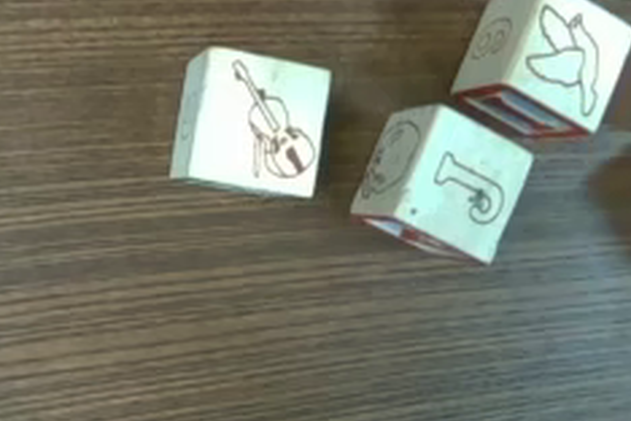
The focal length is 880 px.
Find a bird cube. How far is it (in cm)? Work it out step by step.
Pixel: (443, 179)
Endpoints: (376, 153), (510, 210)
Apparent span = √((510 - 376)² + (210 - 153)²) = 146 px
Actual span ≈ 3.7 cm
Distance from the camera = focal length · actual span / apparent span = 880 · 3.7 / 146 = 22.3 cm
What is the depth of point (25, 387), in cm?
21.8
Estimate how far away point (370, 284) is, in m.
0.241
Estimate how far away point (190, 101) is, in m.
0.213
